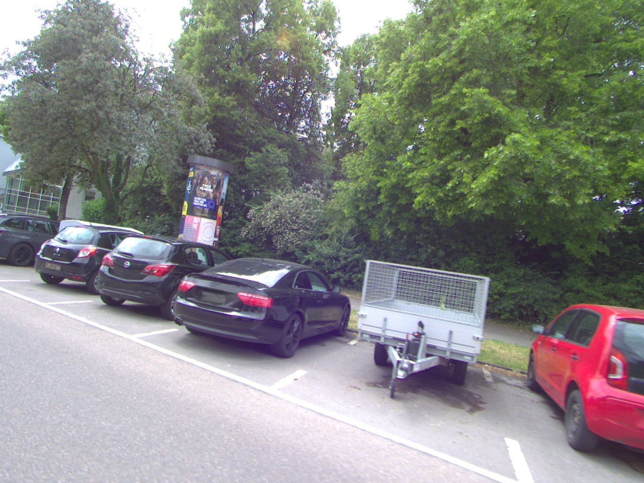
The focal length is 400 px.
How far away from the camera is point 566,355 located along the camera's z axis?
187 inches

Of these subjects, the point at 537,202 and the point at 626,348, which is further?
the point at 537,202

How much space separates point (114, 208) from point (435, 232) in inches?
505

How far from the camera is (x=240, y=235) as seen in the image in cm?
1987

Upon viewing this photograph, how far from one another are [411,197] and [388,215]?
132 cm

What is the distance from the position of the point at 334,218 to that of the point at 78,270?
1347 centimetres

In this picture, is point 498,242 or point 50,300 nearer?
point 50,300

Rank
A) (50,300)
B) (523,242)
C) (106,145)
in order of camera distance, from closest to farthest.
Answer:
(50,300), (106,145), (523,242)

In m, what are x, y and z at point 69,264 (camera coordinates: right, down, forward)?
(-5.34, 0.46, 8.33)

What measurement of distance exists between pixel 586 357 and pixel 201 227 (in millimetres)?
11726

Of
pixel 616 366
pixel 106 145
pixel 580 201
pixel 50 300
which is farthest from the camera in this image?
pixel 106 145

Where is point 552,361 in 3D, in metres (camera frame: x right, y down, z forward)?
(3.05, 1.53, 5.26)

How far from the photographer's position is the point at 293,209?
18753 millimetres

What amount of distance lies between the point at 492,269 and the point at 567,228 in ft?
8.37

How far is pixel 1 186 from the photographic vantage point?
4337 centimetres

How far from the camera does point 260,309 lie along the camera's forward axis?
213 inches

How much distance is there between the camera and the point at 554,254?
13233mm

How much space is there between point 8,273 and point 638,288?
17059 millimetres

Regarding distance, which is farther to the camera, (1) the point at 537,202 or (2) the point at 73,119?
(2) the point at 73,119

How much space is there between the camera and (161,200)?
2340 centimetres

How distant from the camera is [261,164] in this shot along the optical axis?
64.9ft

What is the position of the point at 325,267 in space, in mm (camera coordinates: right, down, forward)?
(140, 1061, 16715)

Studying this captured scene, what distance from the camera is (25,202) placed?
44.8 meters
